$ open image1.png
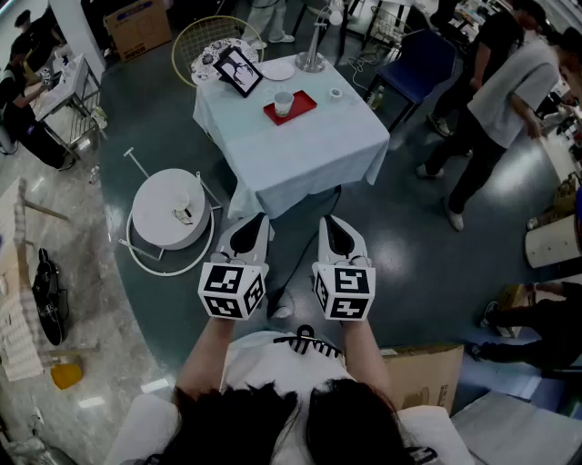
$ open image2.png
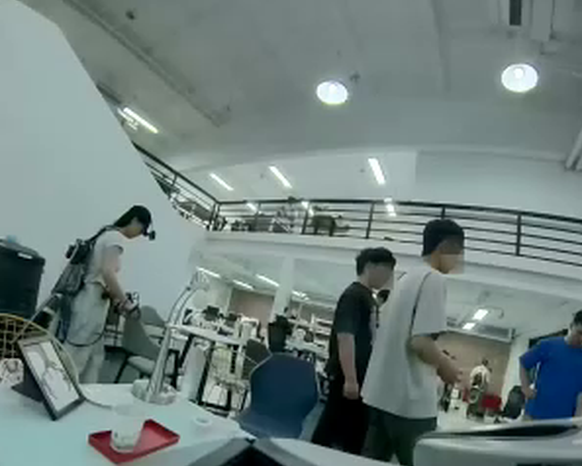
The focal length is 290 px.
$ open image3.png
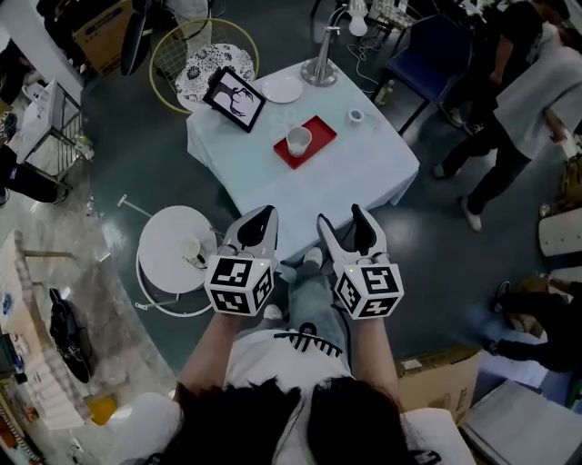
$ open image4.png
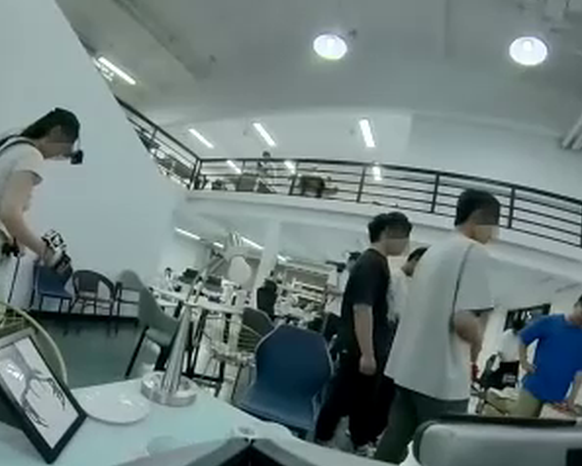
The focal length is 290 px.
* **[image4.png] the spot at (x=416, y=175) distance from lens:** 4.7 m
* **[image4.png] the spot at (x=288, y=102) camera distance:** 5.4 m
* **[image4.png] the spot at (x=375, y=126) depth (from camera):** 5.2 m
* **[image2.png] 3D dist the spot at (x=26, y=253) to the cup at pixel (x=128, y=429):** 2.5 m
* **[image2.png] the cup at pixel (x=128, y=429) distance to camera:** 0.4 m
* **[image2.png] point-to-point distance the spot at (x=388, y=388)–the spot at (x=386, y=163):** 4.9 m
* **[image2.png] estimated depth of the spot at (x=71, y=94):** 2.7 m
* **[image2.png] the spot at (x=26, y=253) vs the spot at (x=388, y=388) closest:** The spot at (x=388, y=388)
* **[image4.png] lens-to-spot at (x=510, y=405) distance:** 2.7 m
